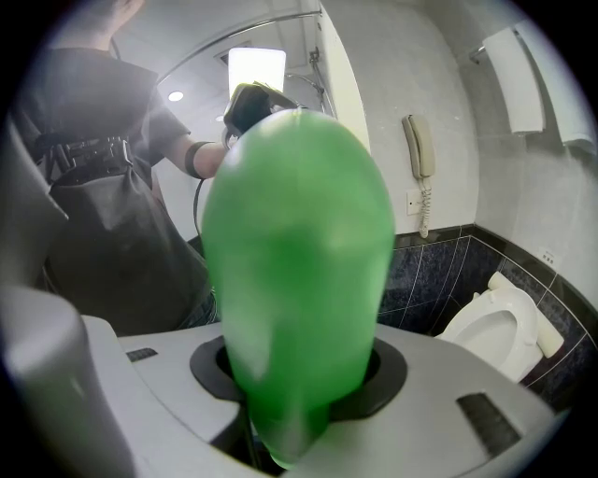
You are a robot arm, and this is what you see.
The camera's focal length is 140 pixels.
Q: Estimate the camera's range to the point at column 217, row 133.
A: 43.5 in
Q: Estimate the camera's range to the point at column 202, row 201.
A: 38.7 in
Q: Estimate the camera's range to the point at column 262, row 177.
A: 1.9 in
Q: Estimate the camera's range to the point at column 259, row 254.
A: 1.9 in
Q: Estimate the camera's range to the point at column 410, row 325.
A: 28.5 in
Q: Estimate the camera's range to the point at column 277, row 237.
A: 1.8 in
